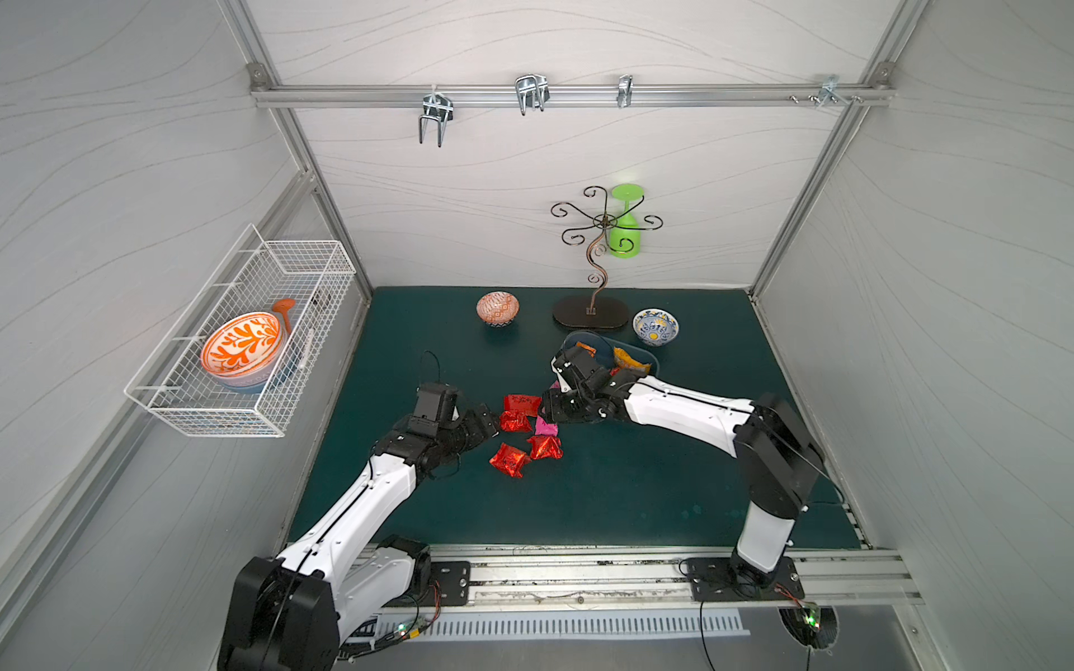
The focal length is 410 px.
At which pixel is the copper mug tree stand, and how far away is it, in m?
(590, 312), 1.171 m
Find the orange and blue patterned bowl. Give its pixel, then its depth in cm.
(497, 308), 117.7 cm
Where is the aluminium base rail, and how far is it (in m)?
(579, 575), 0.764 m
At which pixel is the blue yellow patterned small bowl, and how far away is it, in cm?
(659, 327), 113.5 cm
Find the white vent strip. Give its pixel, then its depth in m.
(434, 625), 0.715 m
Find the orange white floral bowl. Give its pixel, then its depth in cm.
(243, 351), 65.3 cm
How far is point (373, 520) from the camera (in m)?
0.506
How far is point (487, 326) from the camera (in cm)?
111.9
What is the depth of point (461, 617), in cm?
72.4
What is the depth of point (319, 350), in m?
0.694
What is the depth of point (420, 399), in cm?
65.4
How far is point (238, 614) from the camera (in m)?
0.401
